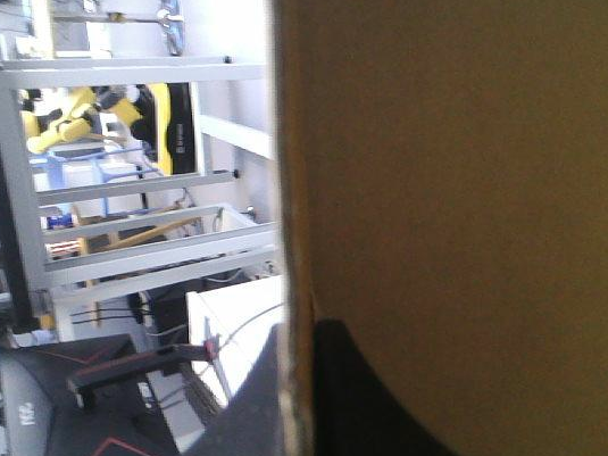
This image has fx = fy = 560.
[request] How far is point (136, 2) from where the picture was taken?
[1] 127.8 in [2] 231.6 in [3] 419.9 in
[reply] 1
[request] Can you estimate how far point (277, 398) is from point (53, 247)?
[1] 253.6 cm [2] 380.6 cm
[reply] 1
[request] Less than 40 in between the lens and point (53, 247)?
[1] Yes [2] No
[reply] 2
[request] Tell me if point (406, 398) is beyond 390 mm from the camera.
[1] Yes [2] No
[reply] 2
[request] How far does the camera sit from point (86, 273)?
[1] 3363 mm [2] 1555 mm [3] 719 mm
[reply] 2
